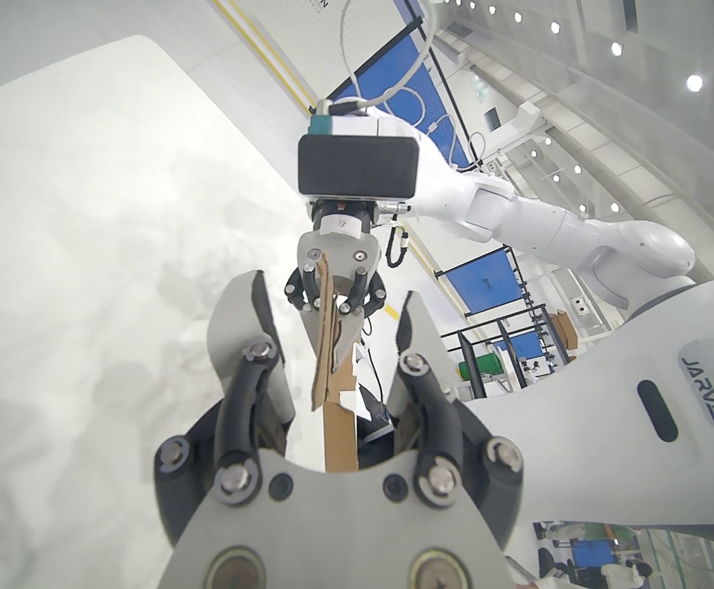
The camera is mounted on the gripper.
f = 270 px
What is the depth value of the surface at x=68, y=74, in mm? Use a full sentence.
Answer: From the viewpoint of this photo, the surface at x=68, y=74 is 260 millimetres away.
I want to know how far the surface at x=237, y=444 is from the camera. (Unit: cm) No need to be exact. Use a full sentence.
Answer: The z-distance from the camera to the surface at x=237, y=444 is 6 centimetres.
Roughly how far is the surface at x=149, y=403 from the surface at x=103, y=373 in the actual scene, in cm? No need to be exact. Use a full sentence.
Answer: The distance from the surface at x=149, y=403 to the surface at x=103, y=373 is 5 centimetres.
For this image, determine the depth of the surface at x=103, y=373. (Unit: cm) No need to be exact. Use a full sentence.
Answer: From where the picture was taken, the surface at x=103, y=373 is about 21 centimetres away.
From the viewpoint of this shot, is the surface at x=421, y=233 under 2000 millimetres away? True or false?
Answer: false
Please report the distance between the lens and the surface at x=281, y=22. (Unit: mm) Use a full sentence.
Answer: The surface at x=281, y=22 is at a depth of 2034 millimetres.
